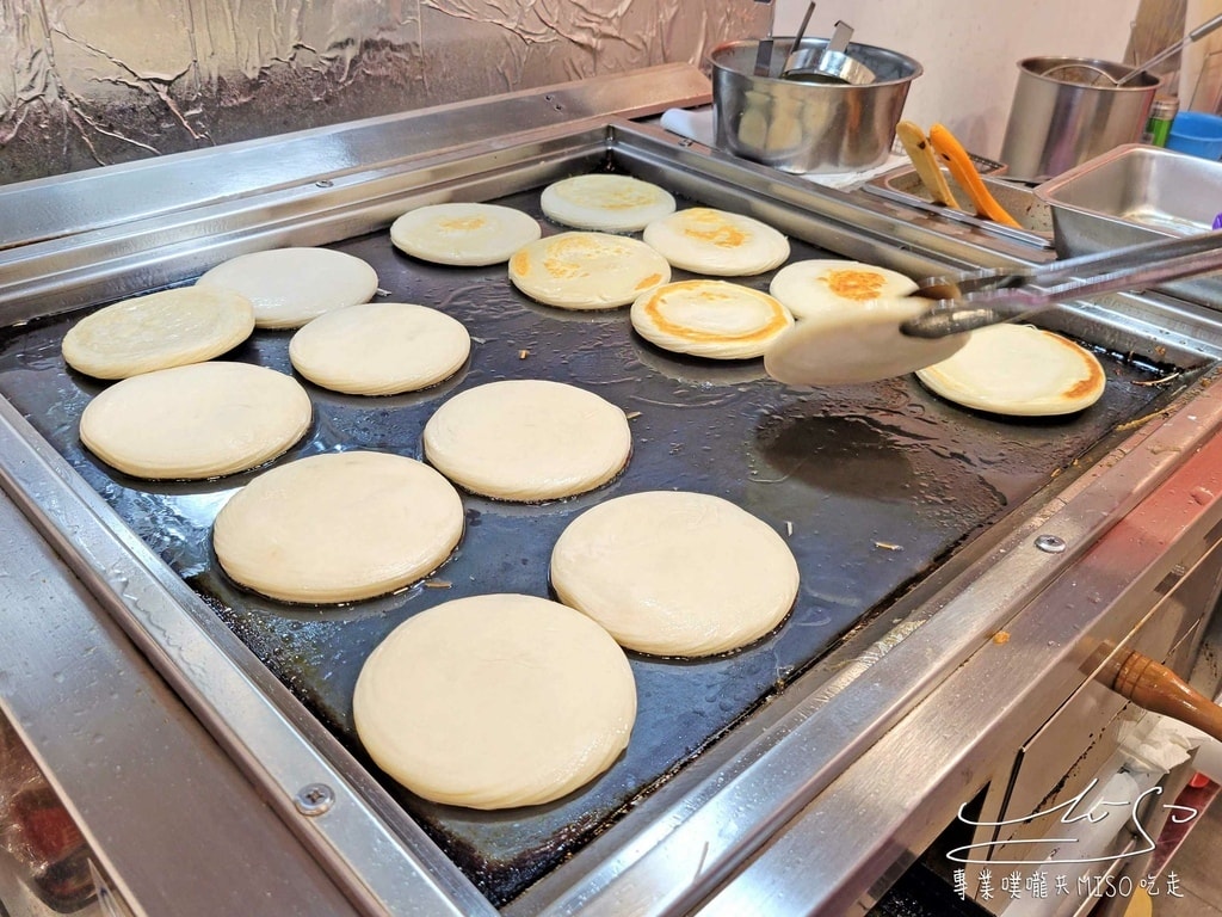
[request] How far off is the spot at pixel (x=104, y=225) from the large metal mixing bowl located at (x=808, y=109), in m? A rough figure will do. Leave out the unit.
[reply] 0.7
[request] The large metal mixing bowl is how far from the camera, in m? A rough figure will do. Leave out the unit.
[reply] 1.4
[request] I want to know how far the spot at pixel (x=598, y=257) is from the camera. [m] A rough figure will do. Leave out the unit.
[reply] 1.3
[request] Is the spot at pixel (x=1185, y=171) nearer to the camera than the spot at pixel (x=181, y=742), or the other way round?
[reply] spot at pixel (x=181, y=742)
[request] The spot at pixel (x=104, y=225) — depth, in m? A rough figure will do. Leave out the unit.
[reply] 1.2
